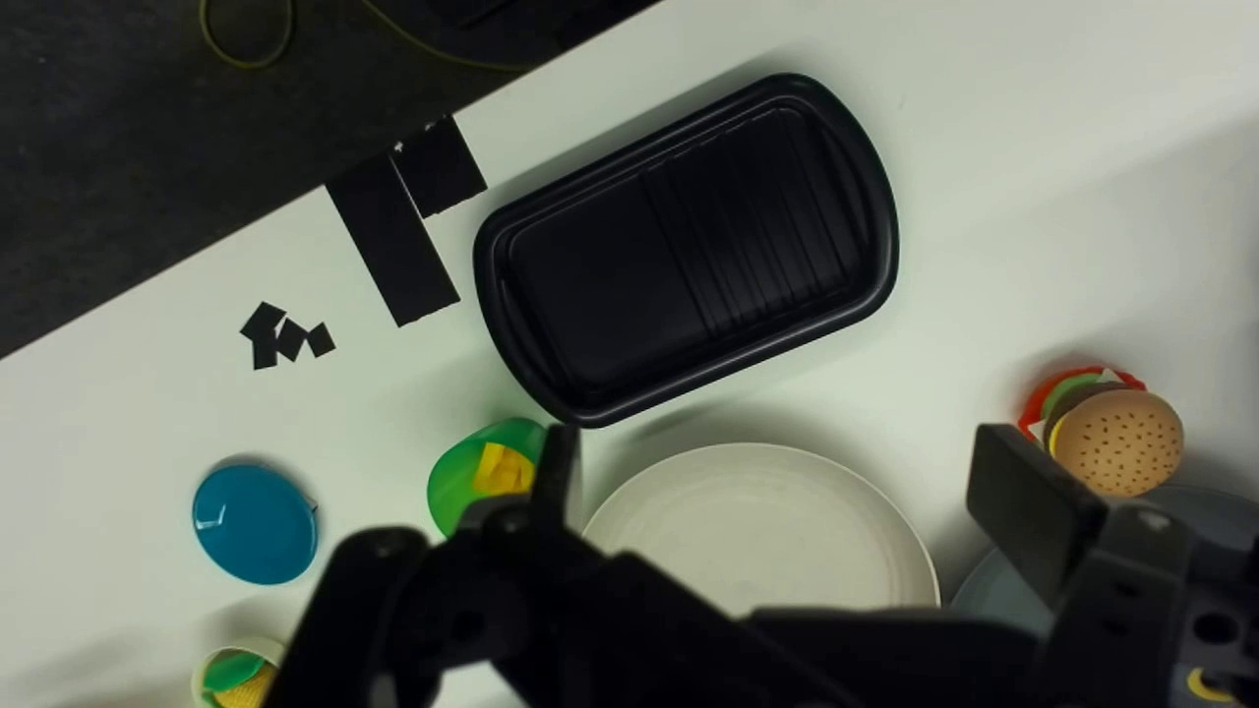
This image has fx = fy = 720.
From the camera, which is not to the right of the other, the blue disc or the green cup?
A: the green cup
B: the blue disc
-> B: the blue disc
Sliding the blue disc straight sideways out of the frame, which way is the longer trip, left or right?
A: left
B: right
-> B: right
